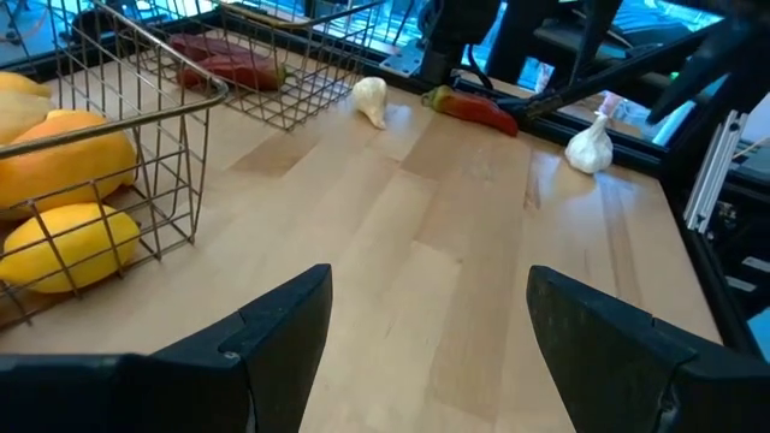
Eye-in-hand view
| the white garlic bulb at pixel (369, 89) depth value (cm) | 49.0 |
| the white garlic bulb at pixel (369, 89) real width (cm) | 4.0 |
